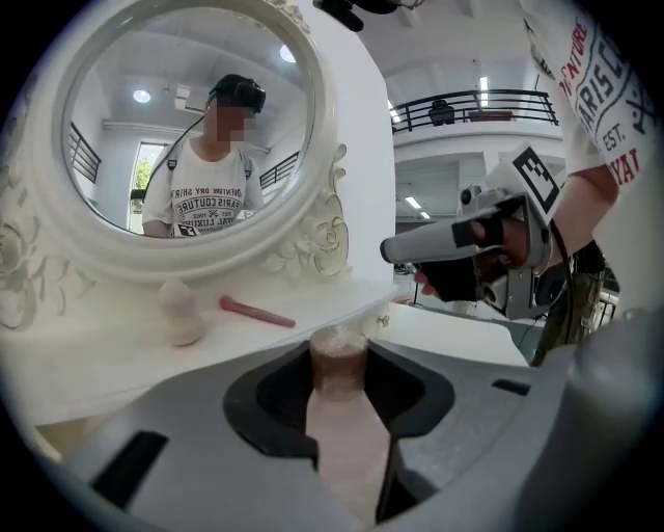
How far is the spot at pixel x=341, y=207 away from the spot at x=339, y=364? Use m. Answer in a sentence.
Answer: A straight line from the spot at pixel x=341, y=207 to the spot at x=339, y=364 would be 0.340 metres long.
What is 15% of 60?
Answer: 9
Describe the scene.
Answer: A white vanity with an ornate oval mirror stands in a bright indoor space, with a few small items on its top. The mirror reflects a person in a white printed T-shirt and black headgear, whose face is pixelated. A gripper holds a pinkish object in the foreground, and a second gripper device is held up on the right.
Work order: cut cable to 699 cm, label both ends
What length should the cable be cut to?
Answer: 699 cm
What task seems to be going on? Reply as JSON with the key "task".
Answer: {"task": "handling small items on a white vanity table with hand-held grippers"}
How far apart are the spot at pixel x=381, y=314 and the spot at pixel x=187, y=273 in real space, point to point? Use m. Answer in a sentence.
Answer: The 3D distance between the spot at pixel x=381, y=314 and the spot at pixel x=187, y=273 comes to 0.311 metres.
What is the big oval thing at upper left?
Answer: A mirror with a white frame
